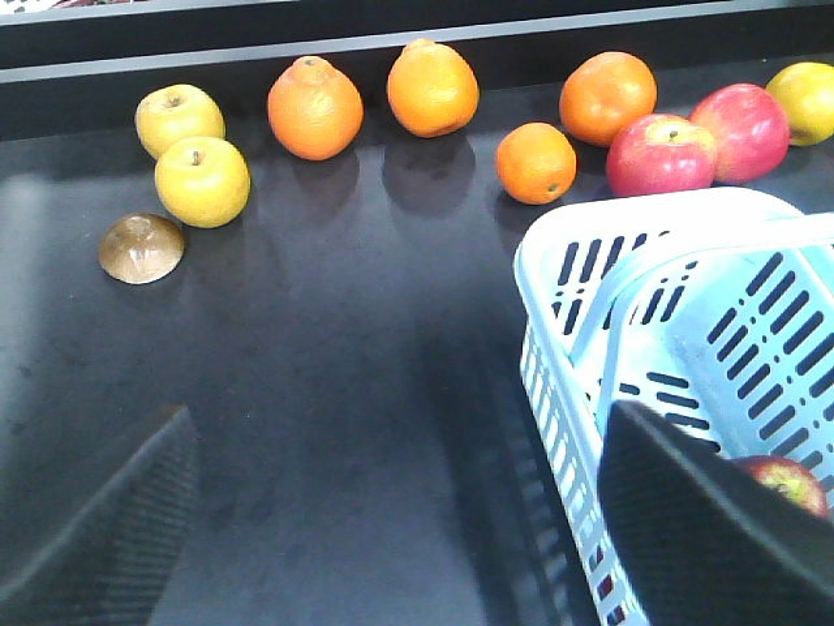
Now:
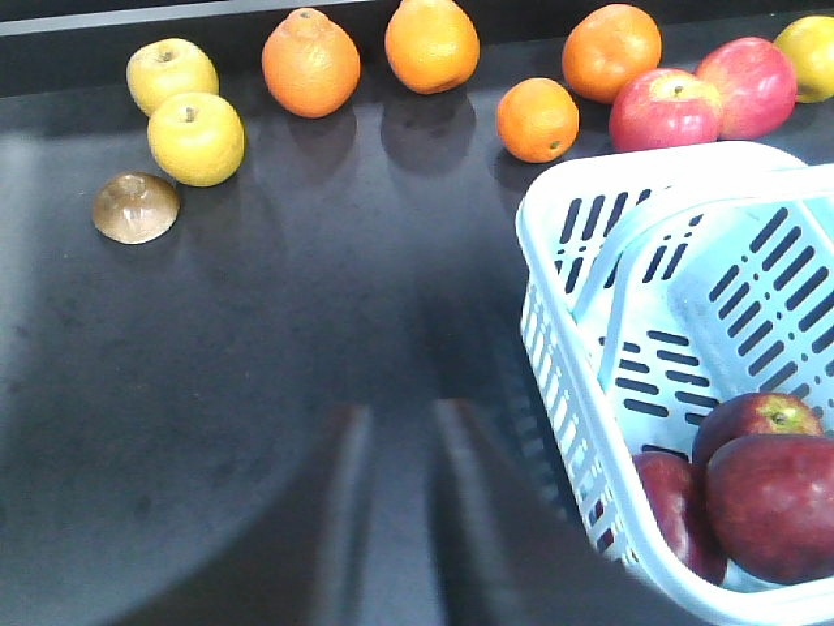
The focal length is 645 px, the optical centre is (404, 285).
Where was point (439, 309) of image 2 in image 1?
[440, 350]
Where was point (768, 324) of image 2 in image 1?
[766, 367]
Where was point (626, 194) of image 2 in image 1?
[622, 238]
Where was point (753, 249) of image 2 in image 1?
[750, 293]
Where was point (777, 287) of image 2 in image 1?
[774, 331]
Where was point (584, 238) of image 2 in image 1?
[582, 280]
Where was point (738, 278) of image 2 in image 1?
[735, 321]
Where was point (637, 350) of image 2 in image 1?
[637, 391]
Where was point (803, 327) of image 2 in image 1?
[800, 371]
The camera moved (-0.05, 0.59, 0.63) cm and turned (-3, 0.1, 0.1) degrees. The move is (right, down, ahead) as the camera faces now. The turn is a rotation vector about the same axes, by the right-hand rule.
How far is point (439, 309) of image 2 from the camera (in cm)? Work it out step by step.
Match in image 1: (440, 350)
Lens distortion: small
With the camera's turn undone = (440, 350) rotated by (3, -0.1, -0.1) degrees = (439, 316)
Shift in y = 316 - 309 = 7 px, too small to triangulate
Estimated depth ≈ 53.0 cm
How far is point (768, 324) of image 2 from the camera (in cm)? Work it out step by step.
Match in image 1: (766, 367)
Lens distortion: small
With the camera's turn undone = (766, 367) rotated by (3, -0.1, -0.1) degrees = (763, 332)
Shift in y = 332 - 324 = 8 px, too small to triangulate
Estimated depth ≈ 45.7 cm
